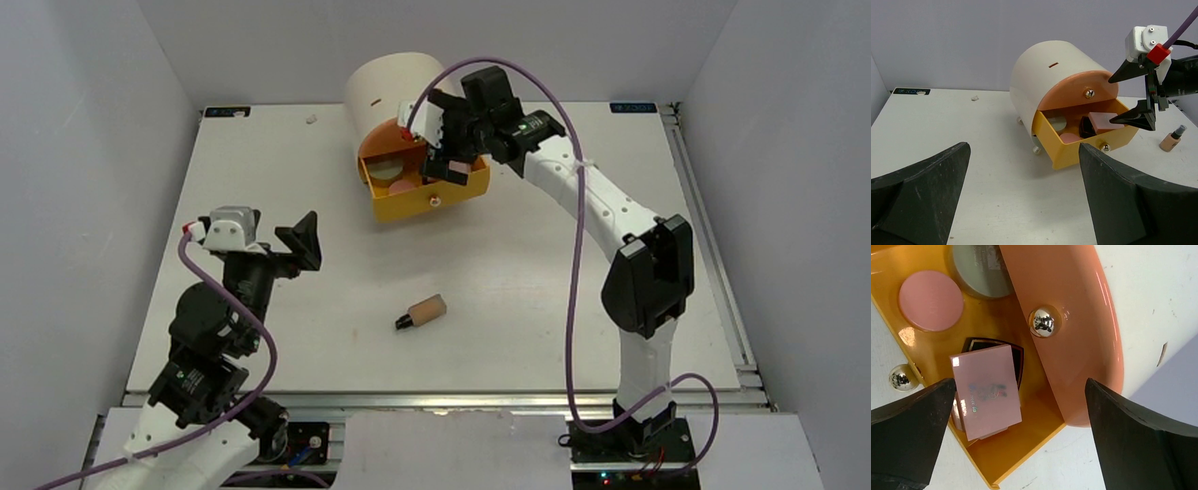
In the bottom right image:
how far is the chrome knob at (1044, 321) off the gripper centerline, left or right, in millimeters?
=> 16 millimeters to the right
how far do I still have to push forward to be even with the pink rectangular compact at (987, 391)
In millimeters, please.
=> 22 millimeters
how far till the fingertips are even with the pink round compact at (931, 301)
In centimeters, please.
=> 8.4 centimeters
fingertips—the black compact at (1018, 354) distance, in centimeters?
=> 10.2 centimeters
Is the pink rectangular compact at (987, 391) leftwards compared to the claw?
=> yes
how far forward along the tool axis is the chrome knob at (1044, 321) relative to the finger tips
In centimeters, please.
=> 3.2 centimeters
